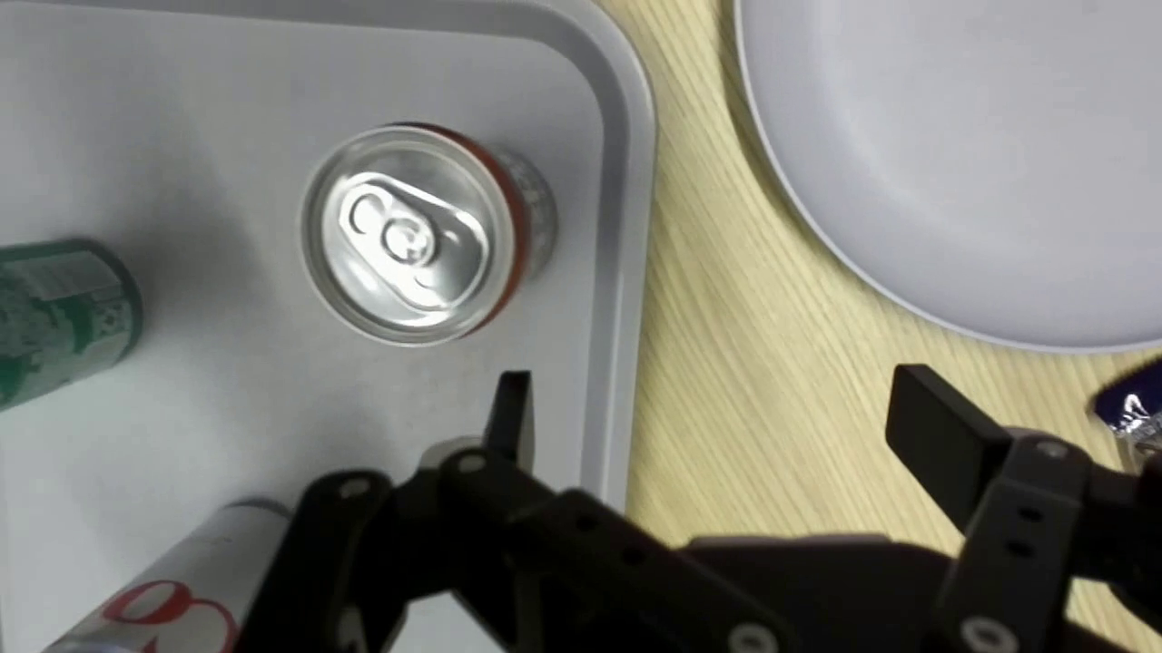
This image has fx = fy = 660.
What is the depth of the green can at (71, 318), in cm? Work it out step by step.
True span ≈ 5.6 cm
Edges: (71, 240), (71, 381)
Span in pixels = 381 − 240 = 141 px
Depth = focal length × true span ÷ span in pixels = 660 × 5.6 ÷ 141 = 26.2 cm
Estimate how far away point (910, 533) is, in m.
0.284
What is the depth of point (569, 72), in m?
0.252
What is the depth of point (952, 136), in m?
0.250
